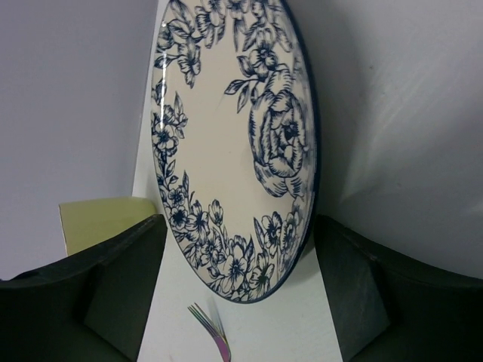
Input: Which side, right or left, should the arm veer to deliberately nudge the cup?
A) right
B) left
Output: B)
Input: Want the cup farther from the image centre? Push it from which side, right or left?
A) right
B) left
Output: A)
